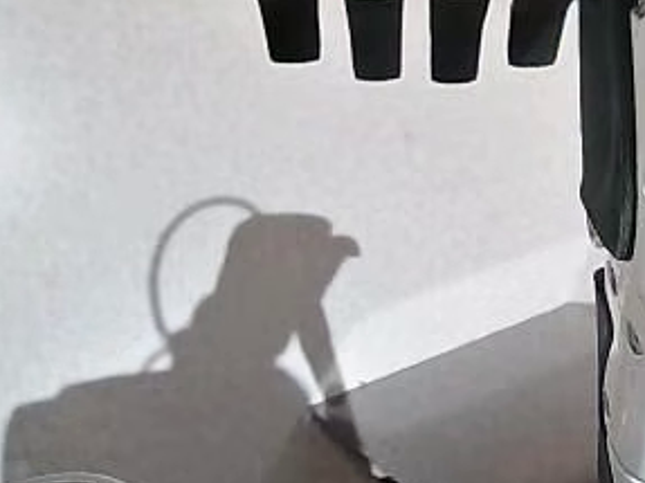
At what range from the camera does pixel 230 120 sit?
2.250ft

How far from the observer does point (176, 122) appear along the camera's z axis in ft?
2.227

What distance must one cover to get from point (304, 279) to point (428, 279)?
0.114m

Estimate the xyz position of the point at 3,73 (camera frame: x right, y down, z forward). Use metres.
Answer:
(-0.274, -0.148, 0.662)

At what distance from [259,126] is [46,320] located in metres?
0.235

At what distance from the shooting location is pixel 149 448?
626mm

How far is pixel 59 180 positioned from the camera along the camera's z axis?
655mm

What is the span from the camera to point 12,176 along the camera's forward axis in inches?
25.56

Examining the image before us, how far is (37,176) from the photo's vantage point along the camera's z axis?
65.2 centimetres

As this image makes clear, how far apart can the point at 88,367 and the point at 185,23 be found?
313 millimetres

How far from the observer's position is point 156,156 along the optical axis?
26.42 inches

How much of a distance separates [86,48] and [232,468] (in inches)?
15.09

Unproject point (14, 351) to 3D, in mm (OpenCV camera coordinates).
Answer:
(-235, 81, 627)

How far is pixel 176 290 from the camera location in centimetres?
65.2

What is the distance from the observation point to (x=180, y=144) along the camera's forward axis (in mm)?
676

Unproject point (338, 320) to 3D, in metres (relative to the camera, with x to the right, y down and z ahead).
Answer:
(0.016, 0.068, 0.667)

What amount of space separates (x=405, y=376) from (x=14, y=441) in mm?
306

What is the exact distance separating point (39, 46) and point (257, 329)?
0.316 meters
